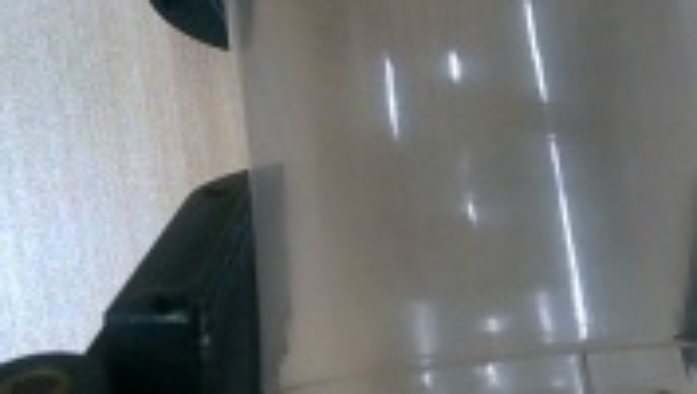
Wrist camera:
camera to the surface at <395, 234> distance pls Answer: The surface at <395, 234> sits about 3.0 in away.
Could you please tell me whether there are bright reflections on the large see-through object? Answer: Yes, several bright reflections are visible on it.
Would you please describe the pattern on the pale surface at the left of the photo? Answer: It has a fine, streaky pattern that looks like wood grain.
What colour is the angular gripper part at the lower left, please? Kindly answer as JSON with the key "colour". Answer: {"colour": "black"}
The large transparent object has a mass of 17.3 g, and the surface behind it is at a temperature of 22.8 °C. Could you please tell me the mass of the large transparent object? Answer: 17.3 g
Relative to the camera, is the surface at <159, 139> nearer than the cup near <478, 61>? Answer: no
Tell me the distance between the camera and the surface at <561, 246>. Answer: Looks like 3.0 in.
